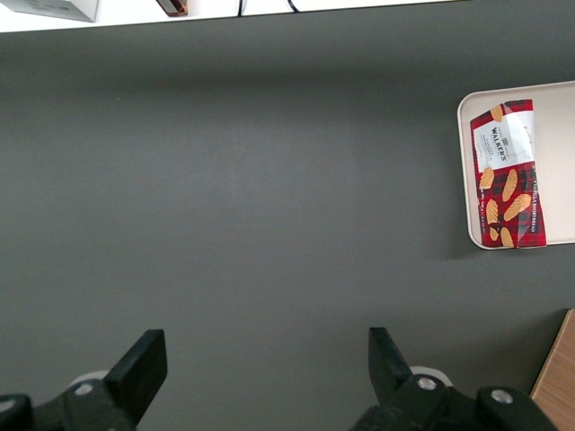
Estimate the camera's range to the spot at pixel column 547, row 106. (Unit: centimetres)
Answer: Close to 58.2 centimetres.
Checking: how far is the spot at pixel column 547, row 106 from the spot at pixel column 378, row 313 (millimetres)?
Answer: It comes to 451 millimetres.
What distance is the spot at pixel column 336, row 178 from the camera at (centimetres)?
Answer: 61.1 centimetres from the camera.
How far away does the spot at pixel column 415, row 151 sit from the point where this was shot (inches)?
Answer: Estimated at 23.6 inches.
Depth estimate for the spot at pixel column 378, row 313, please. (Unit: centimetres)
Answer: Around 60.3 centimetres.
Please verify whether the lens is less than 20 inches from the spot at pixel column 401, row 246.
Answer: nope
